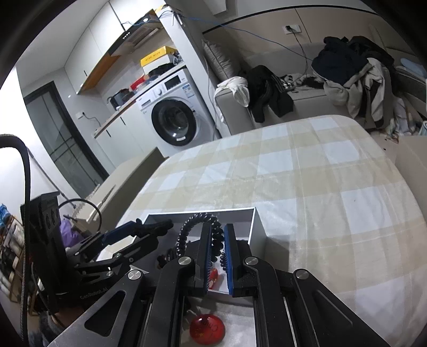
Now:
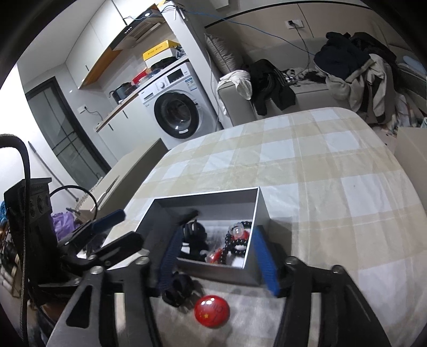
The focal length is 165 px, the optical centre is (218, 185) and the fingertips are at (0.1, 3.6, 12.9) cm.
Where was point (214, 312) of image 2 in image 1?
[209, 330]
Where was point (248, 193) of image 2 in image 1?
[244, 213]
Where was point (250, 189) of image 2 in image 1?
[246, 208]
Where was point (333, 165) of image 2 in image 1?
[333, 178]
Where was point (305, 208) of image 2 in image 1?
[303, 225]
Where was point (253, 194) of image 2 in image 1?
[249, 214]
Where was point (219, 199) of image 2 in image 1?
[214, 217]
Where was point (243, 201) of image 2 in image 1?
[239, 220]
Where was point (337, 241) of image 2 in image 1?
[336, 259]
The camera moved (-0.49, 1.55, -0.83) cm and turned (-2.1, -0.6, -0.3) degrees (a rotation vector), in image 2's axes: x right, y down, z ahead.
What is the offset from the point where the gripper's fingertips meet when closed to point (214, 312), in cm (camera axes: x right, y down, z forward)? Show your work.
In image 1: (209, 330)
Lens distortion: too large to triangulate
Estimated depth: about 14.6 cm
Right of the camera: about -0.5 cm
Down from the camera: about 14.4 cm
From the fingertips = (right, down, depth) - fingertips = (-0.5, 14.4, 14.6) - (0.1, 3.6, 12.9) = (-0.6, 10.8, 1.7) cm
Between the fingers? no
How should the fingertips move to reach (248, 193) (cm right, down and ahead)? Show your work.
In image 1: (244, 213)
Lens distortion: small
Corrected for the turn = (244, 213) rotated by (2.1, 0.6, 0.3) degrees = (245, 207)
Disparity in y = 207 - 193 = 14 px
Pixels from centre = 207 - 185 = 22 px
Depth = (focal length * move down - pixels from centre * move ahead) / disparity = (165 * 1.55 - 22 * (-0.83)) / 14 = (255.75 - (-18.26)) / 14 = 274.01 / 14 = 19.6 cm
Right of the camera = (x - centre x) * depth / focal length = (248 - 218) * 19.6 / 165 = 3.6 cm
Down from the camera = (y - centre y) * depth / focal length = (193 - 185) * 19.6 / 165 = 1.0 cm
From the fingertips = (right, down, depth) - fingertips = (3.6, 1.0, 19.6) - (0.1, 3.6, 12.9) = (3.5, -2.6, 6.7) cm
Between the fingers? no
